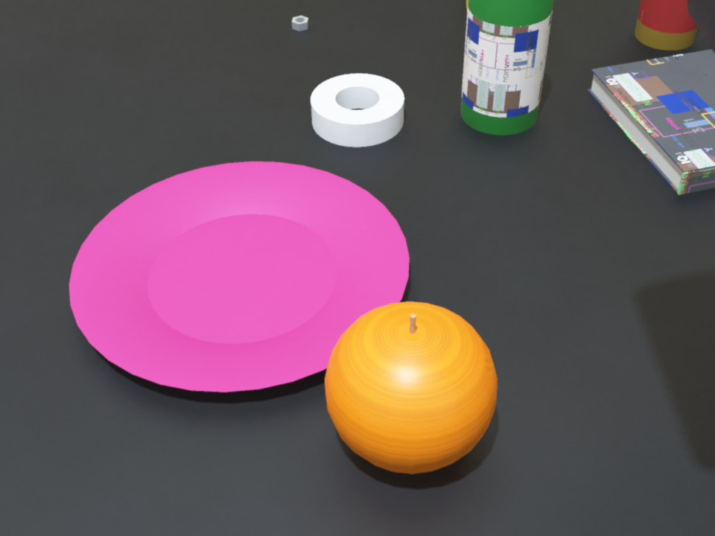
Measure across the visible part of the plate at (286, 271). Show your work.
Real size: about 19.4 cm
Edge pixels: (69, 291), (408, 261)
Size in pixels = sqrt((408 - 69)^2 + (291 - 261)^2) = 340 px
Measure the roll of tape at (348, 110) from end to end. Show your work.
Real size: about 6.4 cm
Edge pixels: (311, 110), (403, 110)
Size in pixels = 403 - 311 = 92 px
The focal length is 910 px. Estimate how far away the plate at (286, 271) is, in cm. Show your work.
Depth = focal length * real size / size in pixels = 910 * 19.4 / 340 = 51.9 cm
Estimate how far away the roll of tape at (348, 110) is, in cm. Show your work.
Depth = focal length * real size / size in pixels = 910 * 6.4 / 92 = 63.3 cm
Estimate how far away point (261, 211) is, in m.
0.58
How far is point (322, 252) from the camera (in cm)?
55.2
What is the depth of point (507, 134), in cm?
64.7
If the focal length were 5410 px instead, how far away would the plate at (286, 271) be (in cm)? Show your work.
Depth = focal length * real size / size in pixels = 5410 * 19.4 / 340 = 308.7 cm
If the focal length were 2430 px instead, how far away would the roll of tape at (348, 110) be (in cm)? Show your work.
Depth = focal length * real size / size in pixels = 2430 * 6.4 / 92 = 169.0 cm
